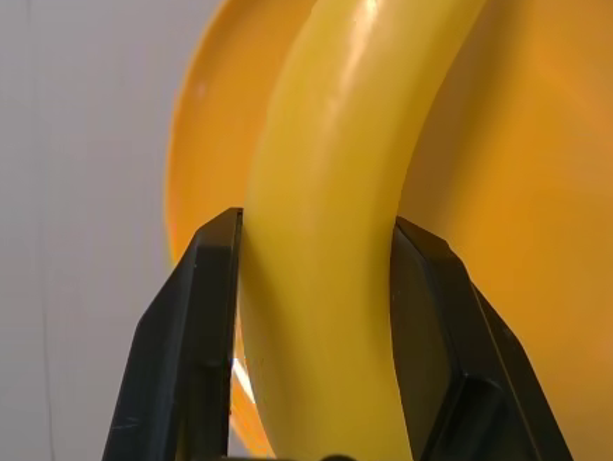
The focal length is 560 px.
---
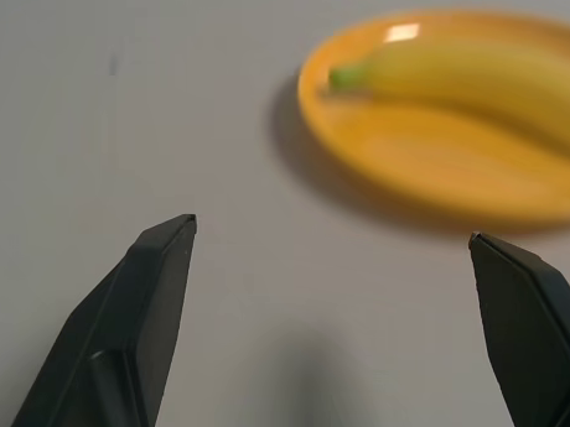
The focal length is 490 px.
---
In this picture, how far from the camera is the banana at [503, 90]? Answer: 260 millimetres
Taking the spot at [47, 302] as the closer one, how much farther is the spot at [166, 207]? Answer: 33 millimetres
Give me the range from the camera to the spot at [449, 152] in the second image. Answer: 243 millimetres
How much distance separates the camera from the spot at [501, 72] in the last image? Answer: 265 millimetres
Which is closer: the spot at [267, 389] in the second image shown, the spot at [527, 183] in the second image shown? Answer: the spot at [267, 389] in the second image shown
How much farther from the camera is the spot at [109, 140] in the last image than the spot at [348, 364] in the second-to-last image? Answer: 149 millimetres
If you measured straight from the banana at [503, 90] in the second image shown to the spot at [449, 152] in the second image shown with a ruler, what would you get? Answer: 53 millimetres
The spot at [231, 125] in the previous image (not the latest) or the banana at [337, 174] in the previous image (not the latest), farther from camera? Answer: the spot at [231, 125] in the previous image (not the latest)
